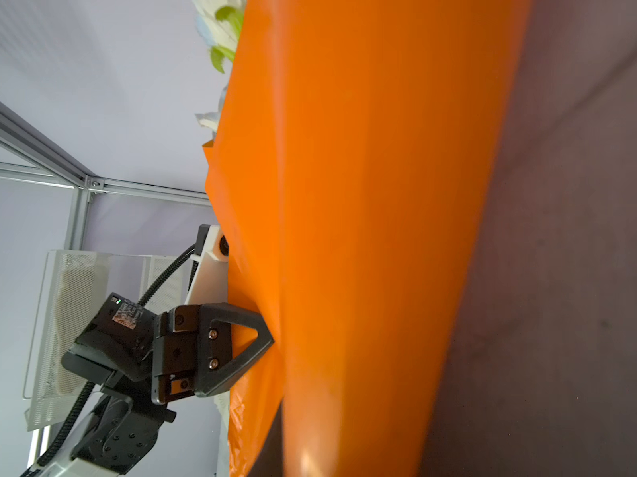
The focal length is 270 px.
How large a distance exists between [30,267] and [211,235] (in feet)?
2.280

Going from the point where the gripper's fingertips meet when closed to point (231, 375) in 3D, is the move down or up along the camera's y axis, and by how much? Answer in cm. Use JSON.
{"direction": "down", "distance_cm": 4.4}

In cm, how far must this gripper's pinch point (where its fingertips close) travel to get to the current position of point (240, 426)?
14.3

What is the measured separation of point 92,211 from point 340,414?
0.858 m

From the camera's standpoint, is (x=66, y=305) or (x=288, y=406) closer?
(x=288, y=406)

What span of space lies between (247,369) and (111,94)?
34.7 centimetres

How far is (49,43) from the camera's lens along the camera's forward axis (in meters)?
0.244

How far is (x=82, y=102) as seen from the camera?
34.0 centimetres

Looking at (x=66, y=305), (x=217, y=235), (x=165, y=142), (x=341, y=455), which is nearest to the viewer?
(x=341, y=455)

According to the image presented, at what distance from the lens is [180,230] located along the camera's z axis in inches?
29.90

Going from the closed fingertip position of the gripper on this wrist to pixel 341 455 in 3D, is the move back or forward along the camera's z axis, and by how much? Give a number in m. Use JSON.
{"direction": "back", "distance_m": 0.034}

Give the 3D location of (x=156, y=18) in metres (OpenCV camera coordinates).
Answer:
(-0.130, -0.166, 0.209)

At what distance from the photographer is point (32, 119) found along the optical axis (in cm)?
39.3

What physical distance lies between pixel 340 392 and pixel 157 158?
580 mm

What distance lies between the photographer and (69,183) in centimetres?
63.0

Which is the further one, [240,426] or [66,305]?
[66,305]

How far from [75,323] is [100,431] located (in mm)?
414

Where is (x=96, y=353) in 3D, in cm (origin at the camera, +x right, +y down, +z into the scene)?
(-19.8, 9.6, 24.0)

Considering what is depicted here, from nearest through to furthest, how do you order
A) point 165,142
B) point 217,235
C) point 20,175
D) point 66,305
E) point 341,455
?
point 341,455, point 217,235, point 165,142, point 66,305, point 20,175

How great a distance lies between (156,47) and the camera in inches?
9.43

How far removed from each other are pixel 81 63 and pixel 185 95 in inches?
3.84

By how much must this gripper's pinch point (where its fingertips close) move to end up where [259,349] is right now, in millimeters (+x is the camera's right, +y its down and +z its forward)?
(-38, 23, 89)

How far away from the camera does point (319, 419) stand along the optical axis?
2.89 inches

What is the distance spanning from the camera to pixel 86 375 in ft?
0.833

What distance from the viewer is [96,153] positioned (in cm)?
51.4

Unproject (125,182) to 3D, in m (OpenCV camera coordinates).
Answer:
(-0.507, -0.139, 0.695)

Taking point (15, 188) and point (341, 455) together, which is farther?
point (15, 188)
